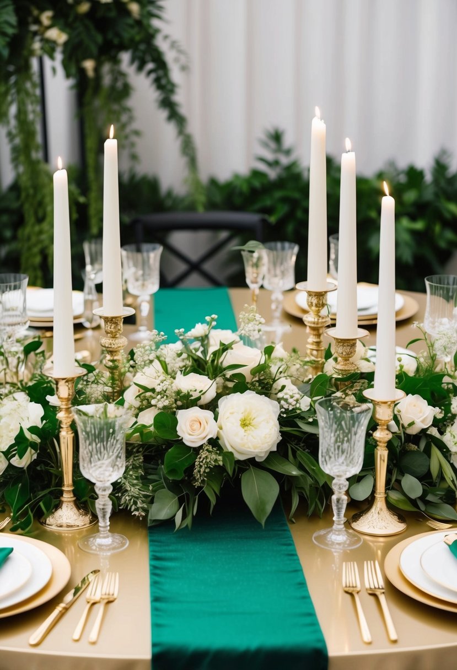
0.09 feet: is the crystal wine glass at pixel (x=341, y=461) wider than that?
yes

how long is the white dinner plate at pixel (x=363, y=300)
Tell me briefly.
0.8 feet.

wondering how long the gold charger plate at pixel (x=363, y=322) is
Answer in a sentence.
I make the gold charger plate at pixel (x=363, y=322) about 1.0 feet.

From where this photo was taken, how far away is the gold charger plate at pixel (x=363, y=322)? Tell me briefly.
Around 9.0 feet.

